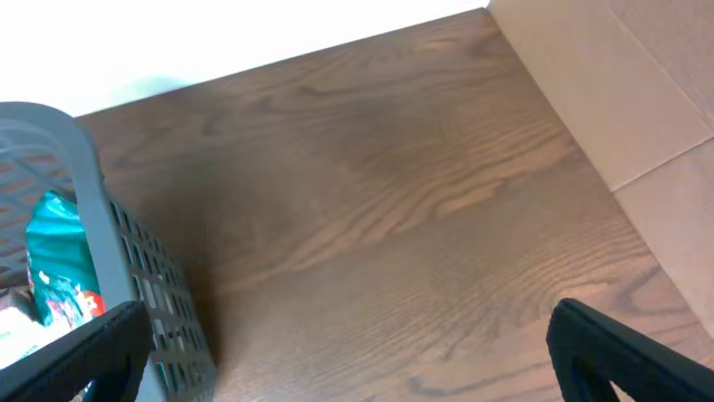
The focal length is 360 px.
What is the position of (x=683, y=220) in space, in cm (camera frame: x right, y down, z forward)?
(43.7, 2.8, 47.5)

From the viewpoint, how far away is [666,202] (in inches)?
19.24

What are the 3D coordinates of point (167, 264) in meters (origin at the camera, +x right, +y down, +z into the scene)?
(-0.211, 0.073, 0.410)

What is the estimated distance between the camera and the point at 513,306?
0.495m

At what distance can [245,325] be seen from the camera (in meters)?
0.473

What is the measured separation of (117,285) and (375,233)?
35.4 cm

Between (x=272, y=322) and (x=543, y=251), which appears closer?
(x=272, y=322)

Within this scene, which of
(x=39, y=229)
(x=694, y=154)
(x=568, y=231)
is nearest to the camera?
(x=39, y=229)

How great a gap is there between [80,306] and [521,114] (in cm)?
63.8

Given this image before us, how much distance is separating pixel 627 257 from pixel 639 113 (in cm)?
20.7

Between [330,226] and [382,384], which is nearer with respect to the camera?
[382,384]

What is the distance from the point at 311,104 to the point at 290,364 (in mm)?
393

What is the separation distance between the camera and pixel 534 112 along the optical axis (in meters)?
0.613

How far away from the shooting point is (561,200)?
0.556 metres

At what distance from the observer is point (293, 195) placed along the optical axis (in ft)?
1.773

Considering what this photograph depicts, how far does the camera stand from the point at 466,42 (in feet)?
2.170

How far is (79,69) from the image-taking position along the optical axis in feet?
1.658

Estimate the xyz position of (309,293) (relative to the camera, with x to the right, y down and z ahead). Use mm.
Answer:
(-60, 127, 491)

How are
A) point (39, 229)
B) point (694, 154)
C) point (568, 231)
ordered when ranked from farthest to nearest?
point (568, 231) > point (694, 154) > point (39, 229)

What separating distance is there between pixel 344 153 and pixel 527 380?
15.79 inches

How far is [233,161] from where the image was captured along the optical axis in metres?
0.557

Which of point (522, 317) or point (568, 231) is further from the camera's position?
point (568, 231)

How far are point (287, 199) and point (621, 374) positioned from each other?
491 millimetres
